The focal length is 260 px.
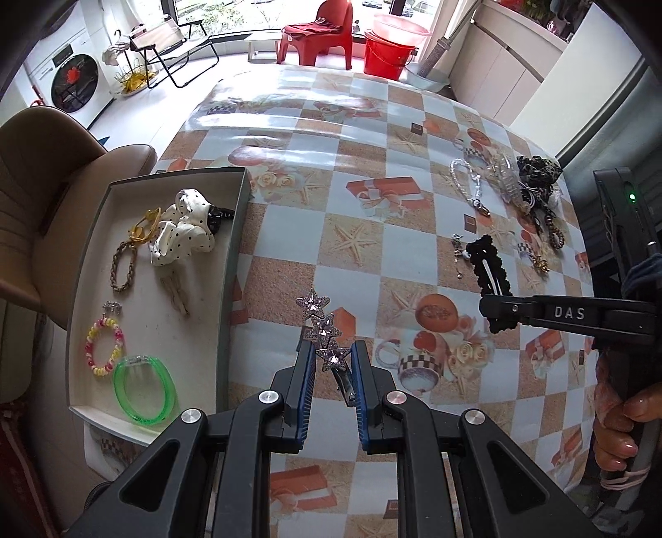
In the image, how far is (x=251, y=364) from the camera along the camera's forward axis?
222mm

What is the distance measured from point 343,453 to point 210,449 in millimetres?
184

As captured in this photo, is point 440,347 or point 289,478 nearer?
point 289,478

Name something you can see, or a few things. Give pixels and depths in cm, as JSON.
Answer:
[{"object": "star clip", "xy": [325, 331], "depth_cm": 13.4}]

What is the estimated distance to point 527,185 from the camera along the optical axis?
0.323 meters

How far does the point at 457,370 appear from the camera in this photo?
23.9cm

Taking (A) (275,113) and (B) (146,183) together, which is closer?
(B) (146,183)

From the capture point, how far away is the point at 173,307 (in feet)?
0.731

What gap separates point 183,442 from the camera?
5.3 cm

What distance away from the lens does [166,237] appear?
0.192 m

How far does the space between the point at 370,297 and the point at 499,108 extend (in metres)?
1.228

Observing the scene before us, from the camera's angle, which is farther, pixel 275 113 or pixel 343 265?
pixel 275 113

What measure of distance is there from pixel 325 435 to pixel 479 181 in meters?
0.396

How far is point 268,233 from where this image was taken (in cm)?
26.3

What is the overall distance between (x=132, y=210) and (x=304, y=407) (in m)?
0.335

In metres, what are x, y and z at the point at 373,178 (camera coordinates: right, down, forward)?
(0.049, -0.130, 0.299)

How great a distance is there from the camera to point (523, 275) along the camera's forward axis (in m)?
0.285

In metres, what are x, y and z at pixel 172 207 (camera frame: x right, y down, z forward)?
(-0.175, -0.082, 0.229)
